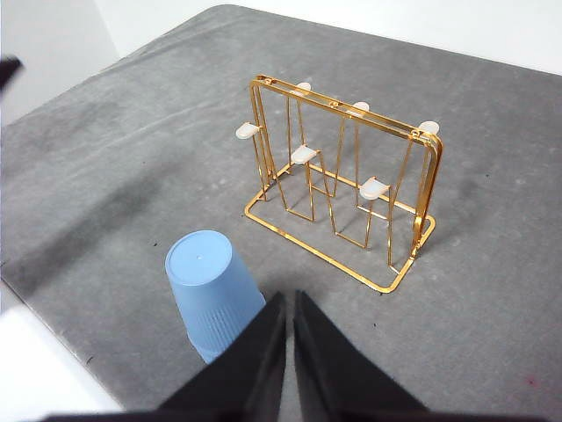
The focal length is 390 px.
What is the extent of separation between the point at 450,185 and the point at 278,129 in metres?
0.29

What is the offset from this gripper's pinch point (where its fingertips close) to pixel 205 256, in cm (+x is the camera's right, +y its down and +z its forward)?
(-6.8, 0.8, 19.6)

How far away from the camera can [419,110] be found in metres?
0.65

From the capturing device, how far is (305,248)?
49.9 cm

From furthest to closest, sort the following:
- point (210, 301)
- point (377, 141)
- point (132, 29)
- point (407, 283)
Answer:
1. point (132, 29)
2. point (377, 141)
3. point (407, 283)
4. point (210, 301)

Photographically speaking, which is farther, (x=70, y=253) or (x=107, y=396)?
(x=70, y=253)

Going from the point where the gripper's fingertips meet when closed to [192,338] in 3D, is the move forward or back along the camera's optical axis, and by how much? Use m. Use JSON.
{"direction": "forward", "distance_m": 0.247}

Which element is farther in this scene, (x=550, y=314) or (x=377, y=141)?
(x=377, y=141)

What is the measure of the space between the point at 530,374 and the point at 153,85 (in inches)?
30.37

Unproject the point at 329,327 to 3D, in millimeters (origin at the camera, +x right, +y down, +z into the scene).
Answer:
(10, 29, 97)

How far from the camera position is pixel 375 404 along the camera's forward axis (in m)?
0.07

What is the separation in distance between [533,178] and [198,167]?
477 mm

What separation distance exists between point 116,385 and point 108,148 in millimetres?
414

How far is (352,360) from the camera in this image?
0.08 meters

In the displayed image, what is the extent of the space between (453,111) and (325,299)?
15.39 inches

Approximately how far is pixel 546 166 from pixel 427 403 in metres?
0.37

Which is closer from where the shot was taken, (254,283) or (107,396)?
(254,283)

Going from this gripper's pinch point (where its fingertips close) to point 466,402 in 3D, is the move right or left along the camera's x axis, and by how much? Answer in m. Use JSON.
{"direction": "right", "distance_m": 0.164}

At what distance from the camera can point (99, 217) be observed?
578 millimetres

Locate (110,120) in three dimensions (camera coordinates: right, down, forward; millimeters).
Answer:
(-329, -164, 736)

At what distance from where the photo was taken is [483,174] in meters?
0.55

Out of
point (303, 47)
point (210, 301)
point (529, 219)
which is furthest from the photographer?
point (303, 47)

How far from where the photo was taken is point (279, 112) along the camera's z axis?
696 mm

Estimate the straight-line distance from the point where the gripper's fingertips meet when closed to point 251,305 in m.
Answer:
0.25

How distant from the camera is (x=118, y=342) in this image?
447 millimetres

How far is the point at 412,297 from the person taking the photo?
0.44 metres

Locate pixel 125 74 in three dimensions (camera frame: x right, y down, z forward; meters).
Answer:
(-0.344, -0.286, 0.841)
